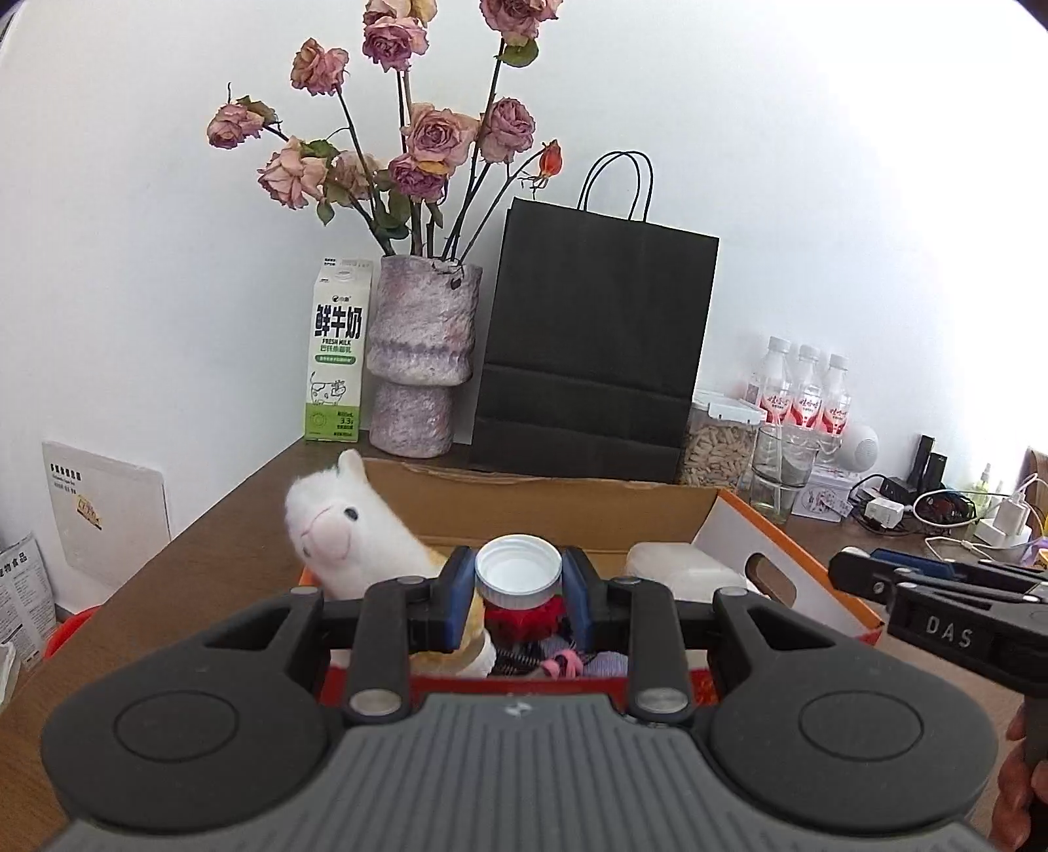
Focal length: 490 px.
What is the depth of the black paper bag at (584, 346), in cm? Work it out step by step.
Actual span ≈ 24.9 cm
Edges: (489, 331), (696, 364)
Span in the image = √((696 - 489)² + (364 - 331)²) = 210 px
Distance = focal length × actual span / span in the image = 490 × 24.9 / 210 = 58.1 cm
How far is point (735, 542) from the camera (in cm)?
39.6
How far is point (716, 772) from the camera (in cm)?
4.5
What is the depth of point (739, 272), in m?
0.635
